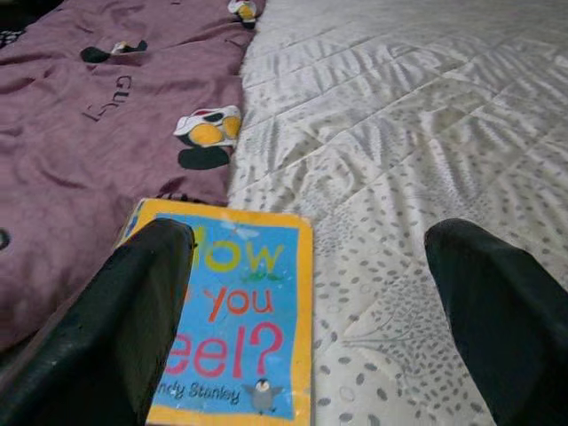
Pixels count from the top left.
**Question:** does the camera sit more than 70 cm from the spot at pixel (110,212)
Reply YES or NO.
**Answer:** NO.

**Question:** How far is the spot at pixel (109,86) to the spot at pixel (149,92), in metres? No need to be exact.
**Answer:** Roughly 0.07 m in a straight line.

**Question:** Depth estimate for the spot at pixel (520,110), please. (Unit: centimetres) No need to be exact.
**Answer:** Approximately 50 cm.

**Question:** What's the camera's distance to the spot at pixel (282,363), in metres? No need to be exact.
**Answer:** Close to 0.24 m.

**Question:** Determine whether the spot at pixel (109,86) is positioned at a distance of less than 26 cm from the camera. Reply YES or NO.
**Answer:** NO.

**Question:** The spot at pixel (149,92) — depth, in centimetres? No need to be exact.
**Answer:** I'd estimate 49 cm.

